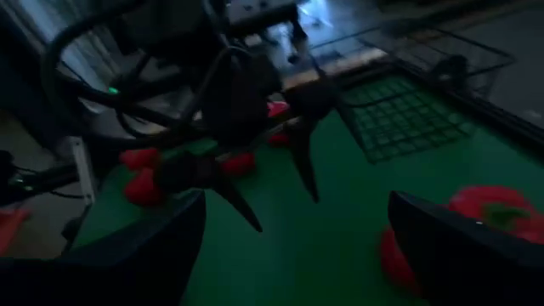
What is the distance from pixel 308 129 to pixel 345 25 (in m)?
3.943

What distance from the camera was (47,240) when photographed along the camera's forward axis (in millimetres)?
1652

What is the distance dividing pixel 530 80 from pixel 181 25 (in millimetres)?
2556

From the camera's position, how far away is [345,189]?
0.411m

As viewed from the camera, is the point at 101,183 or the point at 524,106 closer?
the point at 101,183

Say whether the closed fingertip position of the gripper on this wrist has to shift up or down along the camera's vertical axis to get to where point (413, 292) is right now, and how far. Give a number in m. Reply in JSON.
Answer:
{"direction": "down", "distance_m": 0.117}

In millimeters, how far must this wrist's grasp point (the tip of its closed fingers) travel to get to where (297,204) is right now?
312

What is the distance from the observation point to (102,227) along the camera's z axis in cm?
49.1

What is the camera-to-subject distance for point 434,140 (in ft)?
1.453

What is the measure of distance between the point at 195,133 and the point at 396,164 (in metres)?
0.439

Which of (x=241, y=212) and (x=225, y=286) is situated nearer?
(x=241, y=212)

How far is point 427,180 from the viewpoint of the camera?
15.16 inches

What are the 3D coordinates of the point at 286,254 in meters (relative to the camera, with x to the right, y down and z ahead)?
(0.017, 0.128, 0.352)

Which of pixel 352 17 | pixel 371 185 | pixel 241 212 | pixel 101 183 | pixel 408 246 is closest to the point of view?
pixel 408 246

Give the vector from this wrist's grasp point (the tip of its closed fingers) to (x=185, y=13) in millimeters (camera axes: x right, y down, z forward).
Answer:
(-75, -121, 91)

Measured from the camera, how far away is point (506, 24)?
2.673 metres

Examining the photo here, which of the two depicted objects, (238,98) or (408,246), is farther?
(238,98)

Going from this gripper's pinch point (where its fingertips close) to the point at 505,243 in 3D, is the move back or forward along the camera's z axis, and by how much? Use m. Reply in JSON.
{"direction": "back", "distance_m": 0.045}

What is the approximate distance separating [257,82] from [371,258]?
0.240m

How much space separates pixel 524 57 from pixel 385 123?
8.214ft

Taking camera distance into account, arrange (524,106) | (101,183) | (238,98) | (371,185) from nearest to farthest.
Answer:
(238,98) → (371,185) → (101,183) → (524,106)

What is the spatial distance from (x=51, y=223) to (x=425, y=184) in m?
2.209

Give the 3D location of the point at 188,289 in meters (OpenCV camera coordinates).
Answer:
(-0.108, 0.172, 0.349)

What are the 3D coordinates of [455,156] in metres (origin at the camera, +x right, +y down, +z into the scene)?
(0.268, 0.004, 0.405)

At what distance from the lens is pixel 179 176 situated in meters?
0.250

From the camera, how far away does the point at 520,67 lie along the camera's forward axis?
205.2 centimetres

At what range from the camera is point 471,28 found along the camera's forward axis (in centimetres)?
280.9
